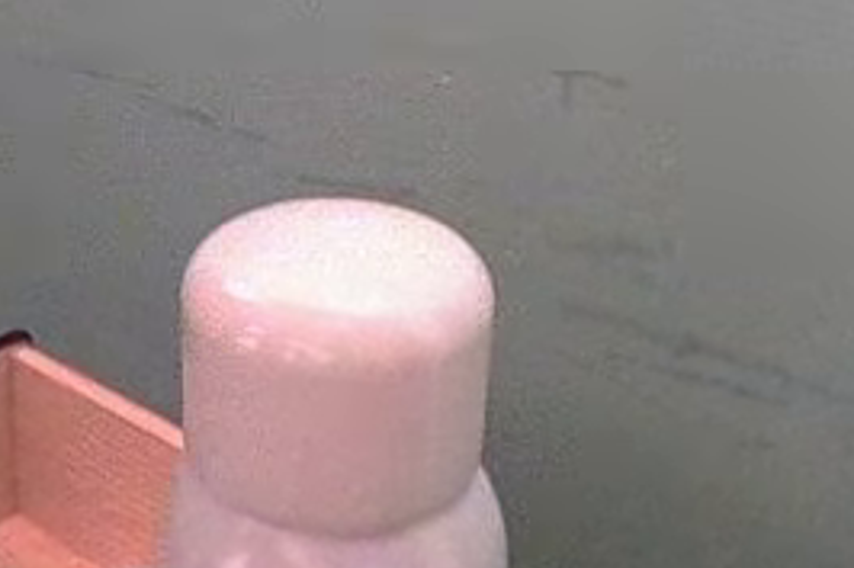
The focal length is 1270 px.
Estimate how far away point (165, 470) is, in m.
0.306
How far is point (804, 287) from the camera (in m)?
0.281
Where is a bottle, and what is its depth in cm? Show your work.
Pixel: (332, 559)
Endpoints: (161, 550), (501, 542)
Size in pixels = sqrt((501 - 161)^2 + (550 - 542)^2) = 340 px
Real size ≈ 3.7 cm
Depth = focal length * real size / size in pixels = 1270 * 3.7 / 340 = 13.8 cm
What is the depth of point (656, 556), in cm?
32.9
